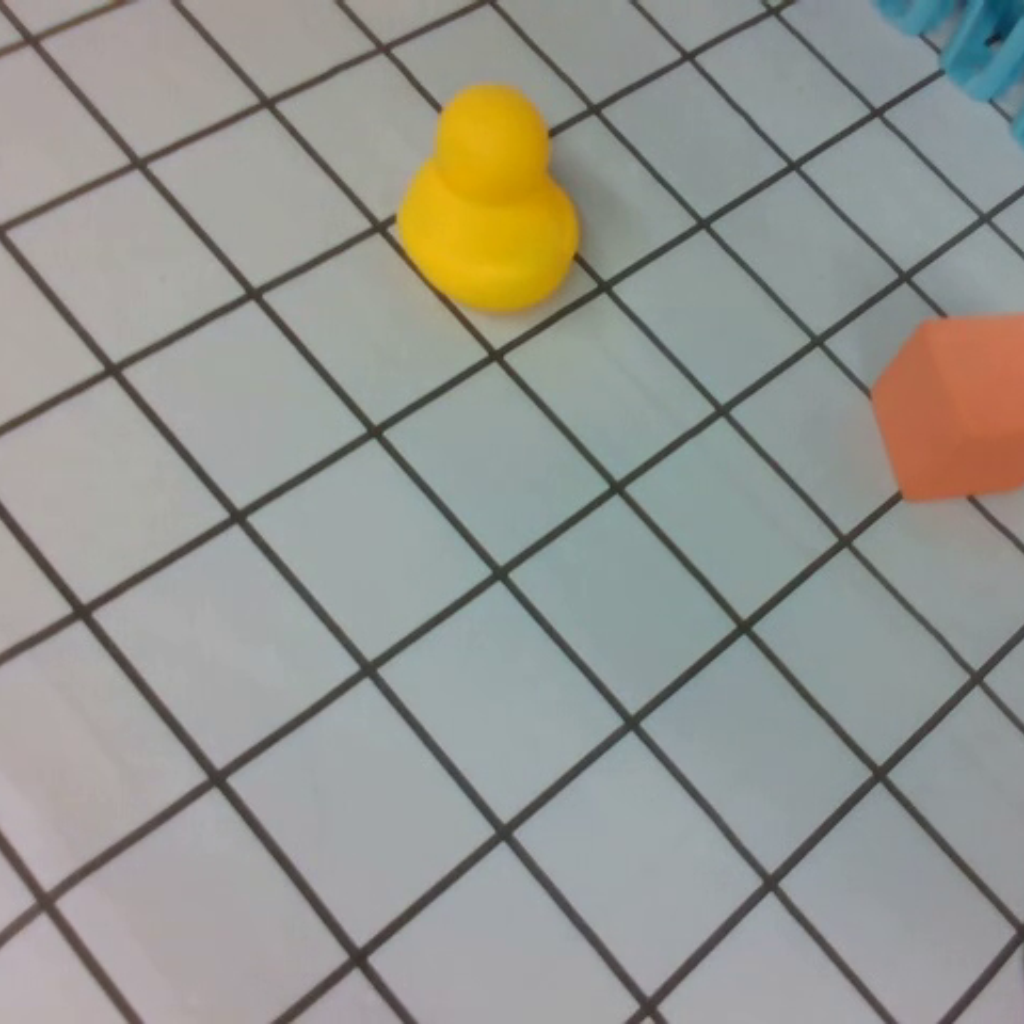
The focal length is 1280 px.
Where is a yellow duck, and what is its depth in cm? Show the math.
Pixel: (485, 218)
Edges: (456, 300), (539, 115)
Size in the image = sqrt((539 - 456)^2 + (300 - 115)^2) = 203 px
True size: about 5.4 cm
Depth = focal length * true size / size in the image = 1280 * 5.4 / 203 = 34.0 cm
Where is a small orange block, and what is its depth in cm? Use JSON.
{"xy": [973, 404], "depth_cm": 33.0}
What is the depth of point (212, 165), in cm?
35.6
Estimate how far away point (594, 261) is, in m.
0.373
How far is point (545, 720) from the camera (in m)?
0.310
